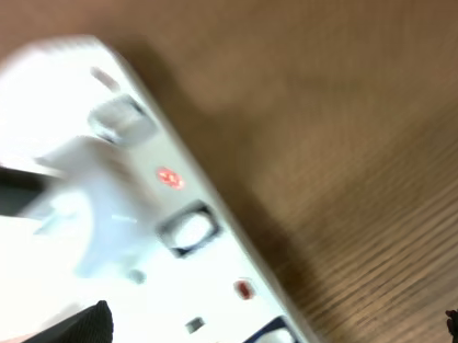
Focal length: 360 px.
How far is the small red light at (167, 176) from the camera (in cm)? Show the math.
True size ≈ 1.2 cm
Edge pixels: (158, 172), (184, 185)
Apparent size = √((184 − 158)² + (185 − 172)²) = 29 px
Distance = focal length × true size ÷ apparent size = 360 × 1.2 ÷ 29 = 14.9 cm
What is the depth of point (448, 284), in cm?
14.4
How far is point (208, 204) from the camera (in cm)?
14.4
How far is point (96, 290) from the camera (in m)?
0.130
